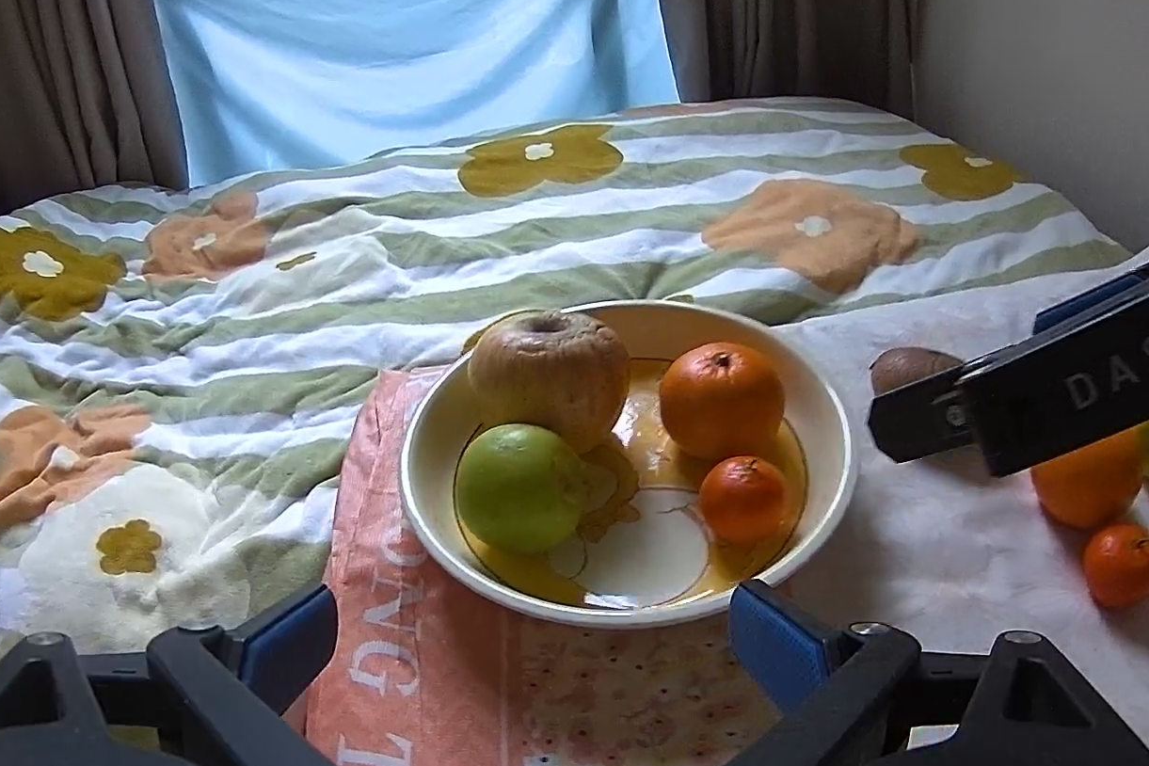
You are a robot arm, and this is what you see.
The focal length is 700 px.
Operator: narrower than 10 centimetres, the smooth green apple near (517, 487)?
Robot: Yep
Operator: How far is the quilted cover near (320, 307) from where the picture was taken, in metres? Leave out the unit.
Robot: 0.871
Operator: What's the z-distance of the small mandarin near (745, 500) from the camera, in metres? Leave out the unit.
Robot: 0.263
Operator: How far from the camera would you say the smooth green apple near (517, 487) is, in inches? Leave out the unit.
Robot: 10.4
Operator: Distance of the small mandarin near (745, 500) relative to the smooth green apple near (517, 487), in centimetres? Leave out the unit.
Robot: 8.9
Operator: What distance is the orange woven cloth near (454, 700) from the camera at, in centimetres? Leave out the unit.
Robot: 25.0
